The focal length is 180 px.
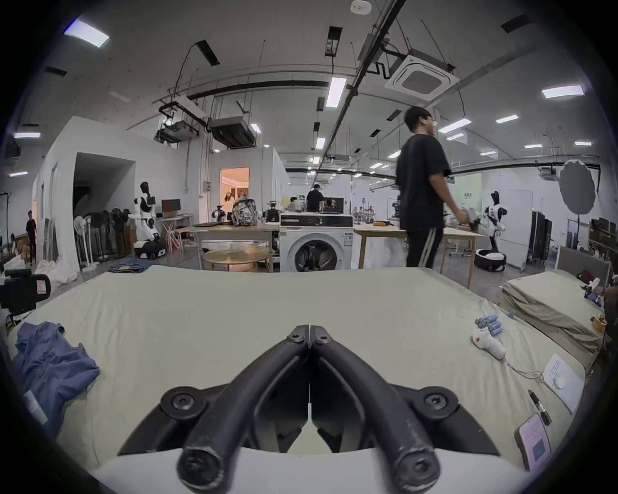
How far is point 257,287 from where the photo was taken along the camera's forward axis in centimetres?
76.5

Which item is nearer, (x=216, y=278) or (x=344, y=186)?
(x=216, y=278)

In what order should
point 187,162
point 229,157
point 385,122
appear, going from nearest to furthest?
point 187,162 → point 229,157 → point 385,122

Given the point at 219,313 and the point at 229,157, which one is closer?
the point at 219,313

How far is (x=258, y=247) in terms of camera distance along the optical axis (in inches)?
82.34

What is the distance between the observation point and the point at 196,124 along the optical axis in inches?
171.84

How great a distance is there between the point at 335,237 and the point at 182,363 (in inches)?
51.12

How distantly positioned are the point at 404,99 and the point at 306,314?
7.786 metres

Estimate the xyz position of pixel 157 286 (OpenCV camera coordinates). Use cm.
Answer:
(-69.3, 18.2, 63.5)

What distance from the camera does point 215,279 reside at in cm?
81.8

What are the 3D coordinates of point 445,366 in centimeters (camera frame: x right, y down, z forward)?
(32.3, 28.3, 29.0)

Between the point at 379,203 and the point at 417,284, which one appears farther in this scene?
the point at 379,203

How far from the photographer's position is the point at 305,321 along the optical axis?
0.528m

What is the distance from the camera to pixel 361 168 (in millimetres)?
8162

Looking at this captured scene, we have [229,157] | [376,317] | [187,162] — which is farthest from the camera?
[229,157]

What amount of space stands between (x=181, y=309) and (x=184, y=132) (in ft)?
20.238

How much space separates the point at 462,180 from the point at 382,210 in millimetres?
3884

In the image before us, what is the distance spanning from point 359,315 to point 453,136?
9.382 meters

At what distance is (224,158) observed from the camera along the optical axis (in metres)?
5.720

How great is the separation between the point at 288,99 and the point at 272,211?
18.663 ft

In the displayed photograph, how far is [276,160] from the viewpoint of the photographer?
6458mm

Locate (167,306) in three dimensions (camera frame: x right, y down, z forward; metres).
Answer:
(-0.514, 0.216, 0.510)

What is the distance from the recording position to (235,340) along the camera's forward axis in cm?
41.9
